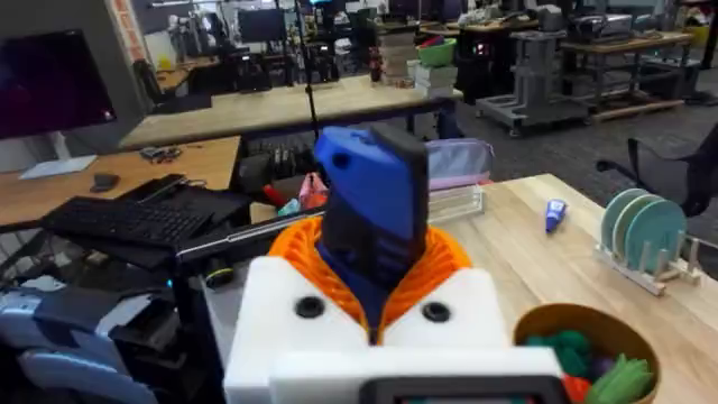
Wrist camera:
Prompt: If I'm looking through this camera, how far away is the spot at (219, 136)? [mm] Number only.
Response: 2111

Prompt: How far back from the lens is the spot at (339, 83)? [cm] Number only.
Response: 281.4

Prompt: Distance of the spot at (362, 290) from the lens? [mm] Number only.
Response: 168

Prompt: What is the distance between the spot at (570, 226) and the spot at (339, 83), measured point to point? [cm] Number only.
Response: 223.6

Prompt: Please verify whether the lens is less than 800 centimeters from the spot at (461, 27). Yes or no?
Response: yes

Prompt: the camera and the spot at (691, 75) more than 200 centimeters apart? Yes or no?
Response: yes

